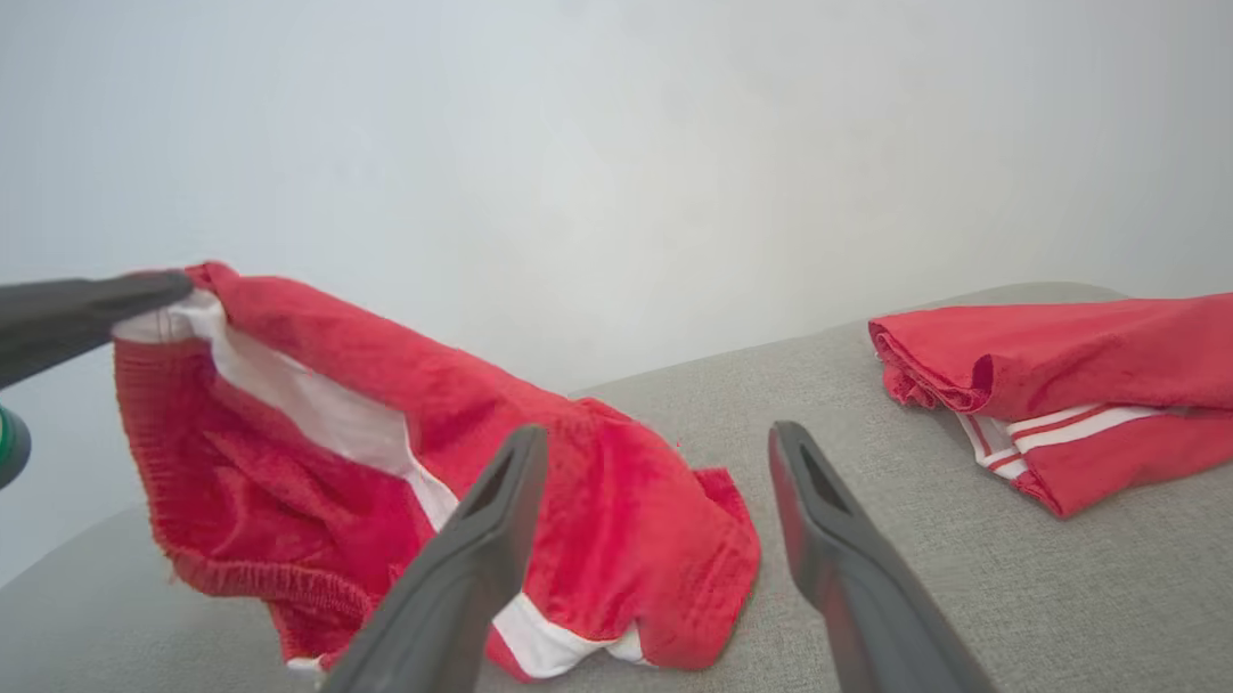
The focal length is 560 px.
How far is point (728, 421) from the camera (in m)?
0.382
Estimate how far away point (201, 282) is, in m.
0.211
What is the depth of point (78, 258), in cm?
62.2
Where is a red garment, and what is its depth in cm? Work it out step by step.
Position in the image: (319, 424)
Endpoints: (120, 402), (724, 642)
Size in the image = √((724 - 120)² + (642 - 402)²) = 650 px
True size ≈ 24.6 cm
Depth = focal length × true size / size in the image = 560 × 24.6 / 650 = 21.2 cm
